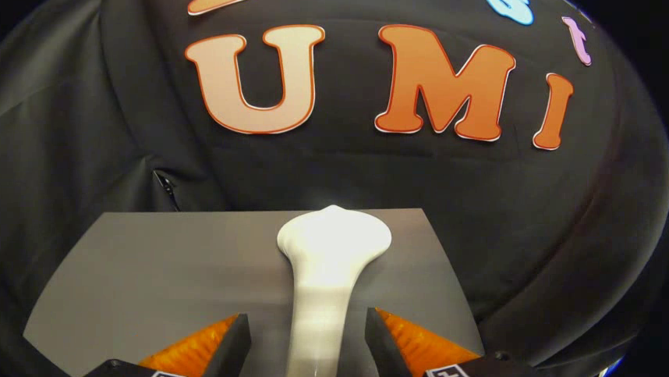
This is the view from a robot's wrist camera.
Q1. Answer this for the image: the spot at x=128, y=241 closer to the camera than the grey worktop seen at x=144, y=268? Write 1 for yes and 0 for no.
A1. 0

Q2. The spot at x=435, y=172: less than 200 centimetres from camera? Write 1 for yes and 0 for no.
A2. 1

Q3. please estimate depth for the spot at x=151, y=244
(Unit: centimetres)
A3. 24.3 centimetres

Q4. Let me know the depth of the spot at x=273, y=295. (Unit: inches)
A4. 7.8 inches

